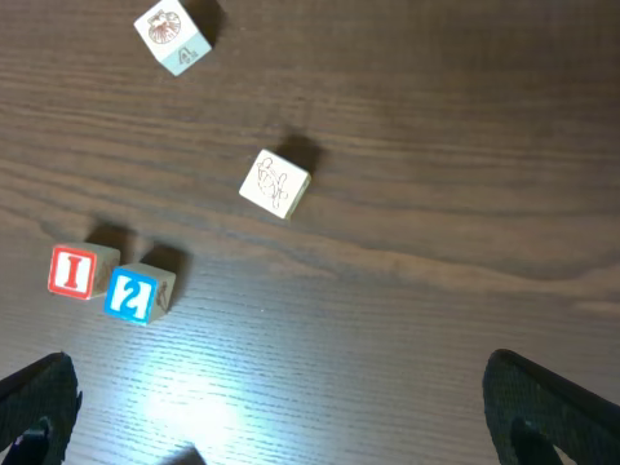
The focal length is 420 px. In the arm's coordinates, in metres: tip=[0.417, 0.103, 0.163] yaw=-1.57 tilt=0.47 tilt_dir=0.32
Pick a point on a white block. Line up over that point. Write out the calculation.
White block: pixel (275, 182)
Where the gripper would land: (318, 290)
Error right in the image ≈ -0.022 m
Error up in the image ≈ 0.065 m
Image right, in the arm's axes = (cos(yaw), sin(yaw)) = (cos(-1.57), sin(-1.57)) = (0.001, -1.000)
Image up, in the arm's axes = (-sin(yaw), cos(yaw)) = (1.000, 0.001)
Move = error right × image right + error up × image up = -0.022 × (0.001, -1.000) + 0.065 × (1.000, 0.001) = (0.065, 0.022) m
Target = tip + move = (0.417, 0.103) + (0.065, 0.022) = (0.482, 0.125) m
Length of the move = √(0.065² + 0.022²) = 0.069 m
Lined up before moving (within 0.02 m)? 0.069 ≥ 0.02, so no
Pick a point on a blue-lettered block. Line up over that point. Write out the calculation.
Blue-lettered block: pixel (141, 286)
Where the gripper would land: (318, 290)
Error right in the image ≈ -0.104 m
Error up in the image ≈ 0.004 m
Image right, in the arm's axes = (cos(yaw), sin(yaw)) = (cos(-1.57), sin(-1.57)) = (0.001, -1.000)
Image up, in the arm's axes = (-sin(yaw), cos(yaw)) = (1.000, 0.001)
Move = error right × image right + error up × image up = -0.104 × (0.001, -1.000) + 0.004 × (1.000, 0.001) = (0.004, 0.104) m
Target = tip + move = (0.417, 0.103) + (0.004, 0.104) = (0.421, 0.207) m
Length of the move = √(0.004² + 0.104²) = 0.104 m
Lined up before moving (within 0.02 m)? 0.104 ≥ 0.02, so no
